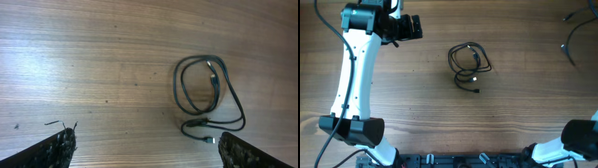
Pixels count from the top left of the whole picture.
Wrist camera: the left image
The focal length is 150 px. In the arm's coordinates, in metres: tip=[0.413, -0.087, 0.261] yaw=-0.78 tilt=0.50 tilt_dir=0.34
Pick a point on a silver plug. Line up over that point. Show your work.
Silver plug: pixel (210, 139)
Going straight down, the gripper lands at: (122, 96)
Gap right in the image: about 0.243 m
Gap up in the image: about -0.125 m
Image right, in the arm's axes = (cos(yaw), sin(yaw)) = (cos(-0.78), sin(-0.78)) = (0.711, -0.703)
Image up, in the arm's axes = (-sin(yaw), cos(yaw)) = (0.703, 0.711)
Move = gap right * image right + gap up * image up = 0.243 * (0.711, -0.703) + (-0.125) * (0.703, 0.711) = (0.085, -0.260) m
Target = tip + move = (0.413, -0.087) + (0.085, -0.260) = (0.498, -0.347) m
Distance to move = sqrt(0.085^2 + (-0.260)^2) = 0.274 m
Lined up before moving (within 0.02 m)? 0.274 >= 0.02, so no
